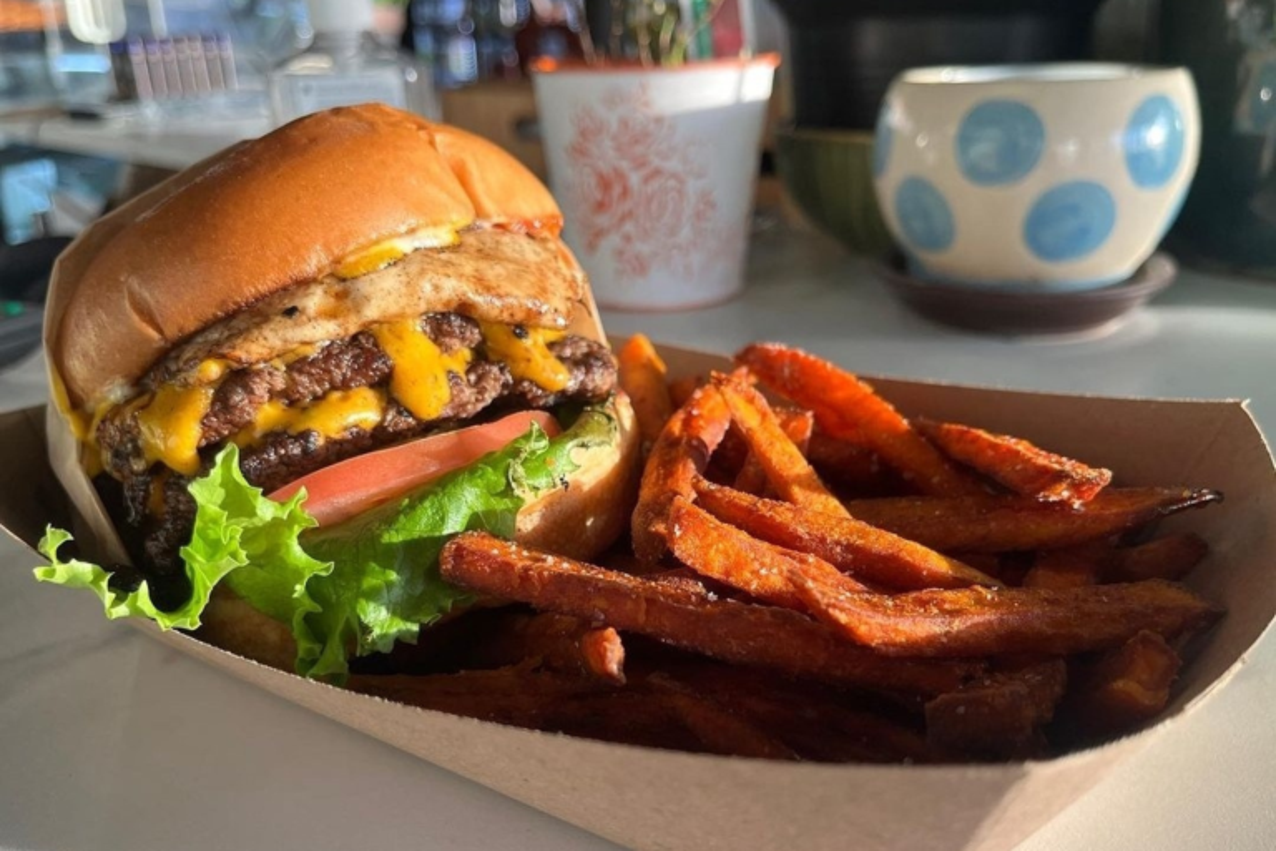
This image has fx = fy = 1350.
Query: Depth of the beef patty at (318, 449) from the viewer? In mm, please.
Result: Estimated at 260 millimeters.
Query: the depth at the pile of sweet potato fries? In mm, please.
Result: Approximately 216 millimeters.
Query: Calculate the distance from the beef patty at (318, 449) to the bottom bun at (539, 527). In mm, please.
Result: That's roughly 45 millimeters.
